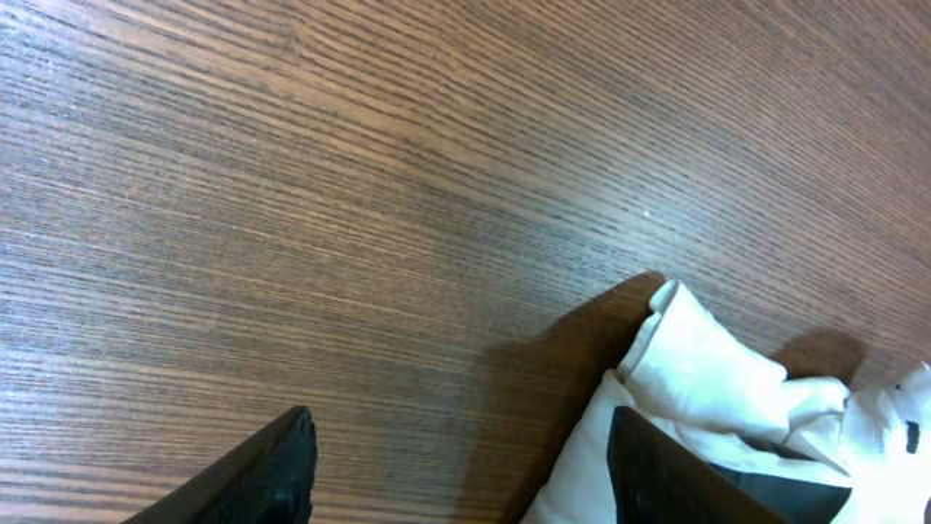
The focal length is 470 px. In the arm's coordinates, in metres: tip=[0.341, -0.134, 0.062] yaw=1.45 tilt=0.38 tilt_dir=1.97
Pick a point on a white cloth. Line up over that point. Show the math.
White cloth: pixel (706, 387)
Spot straight below the gripper: (391, 305)
Gap right in the image ≈ 0.136 m
Gap up in the image ≈ -0.049 m
Image right, in the arm's axes = (cos(yaw), sin(yaw)) = (cos(1.45), sin(1.45)) = (0.121, 0.993)
Image up, in the arm's axes = (-sin(yaw), cos(yaw)) = (-0.993, 0.121)
Move = gap right × image right + gap up × image up = 0.136 × (0.121, 0.993) + (-0.049) × (-0.993, 0.121) = (0.065, 0.129) m
Goal = tip + move = (0.341, -0.134) + (0.065, 0.129) = (0.406, -0.005) m
Distance to move = √(0.065² + 0.129²) = 0.144 m
Lined up before the move (within 0.02 m)? 0.144 ≥ 0.02, so no
